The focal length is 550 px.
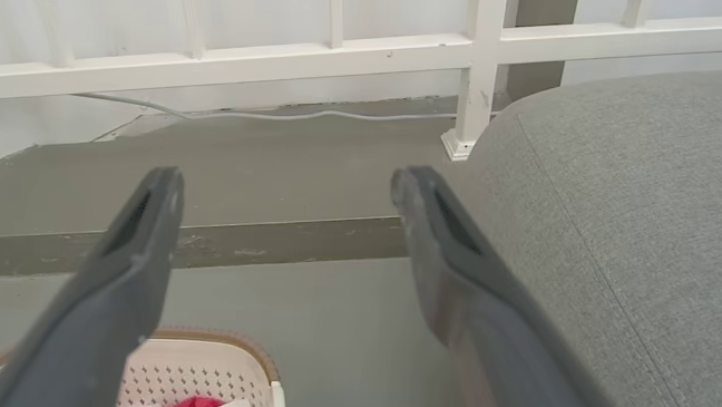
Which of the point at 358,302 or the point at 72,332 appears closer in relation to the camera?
the point at 72,332

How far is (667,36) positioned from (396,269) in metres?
0.482

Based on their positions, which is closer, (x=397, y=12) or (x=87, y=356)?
(x=87, y=356)

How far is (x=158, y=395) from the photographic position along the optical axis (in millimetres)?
538

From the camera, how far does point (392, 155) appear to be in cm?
85.6

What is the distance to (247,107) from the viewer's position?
39.23 inches

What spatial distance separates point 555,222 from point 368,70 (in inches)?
17.01

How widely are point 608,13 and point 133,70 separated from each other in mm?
781

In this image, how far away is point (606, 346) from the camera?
0.318 meters

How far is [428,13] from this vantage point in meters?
0.981

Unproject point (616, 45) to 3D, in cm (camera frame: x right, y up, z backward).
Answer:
(34.5, 21.7, -78.0)

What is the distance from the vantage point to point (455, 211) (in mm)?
96

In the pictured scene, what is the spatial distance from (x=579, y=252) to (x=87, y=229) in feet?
2.021

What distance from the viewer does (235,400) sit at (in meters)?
0.532

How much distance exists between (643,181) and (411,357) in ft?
1.186

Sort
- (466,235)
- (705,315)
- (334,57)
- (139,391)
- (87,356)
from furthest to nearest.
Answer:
1. (334,57)
2. (139,391)
3. (705,315)
4. (466,235)
5. (87,356)

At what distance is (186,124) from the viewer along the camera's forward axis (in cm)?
94.9

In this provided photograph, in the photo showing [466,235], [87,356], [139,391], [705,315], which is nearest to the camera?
[87,356]

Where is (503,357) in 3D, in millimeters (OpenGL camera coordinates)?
(18, -19, -76)

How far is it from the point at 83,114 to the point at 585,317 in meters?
0.902

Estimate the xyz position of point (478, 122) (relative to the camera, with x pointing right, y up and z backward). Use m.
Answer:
(0.171, 0.122, -0.836)

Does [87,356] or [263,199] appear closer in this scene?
[87,356]

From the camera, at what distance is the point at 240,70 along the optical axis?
72.5 cm
